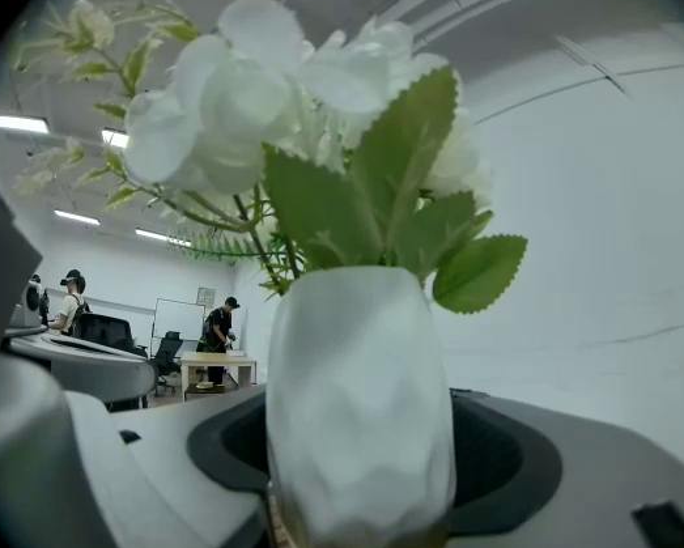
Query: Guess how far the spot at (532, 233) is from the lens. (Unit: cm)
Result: 62.0 cm.
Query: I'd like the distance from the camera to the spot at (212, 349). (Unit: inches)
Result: Estimated at 153.4 in.
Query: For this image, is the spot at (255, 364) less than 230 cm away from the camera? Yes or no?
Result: no
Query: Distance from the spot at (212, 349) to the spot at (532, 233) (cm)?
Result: It comes to 530.6 cm.
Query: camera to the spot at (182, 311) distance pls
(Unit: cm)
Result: Around 529.6 cm.
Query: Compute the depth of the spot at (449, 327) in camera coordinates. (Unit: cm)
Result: Looks like 83.6 cm.
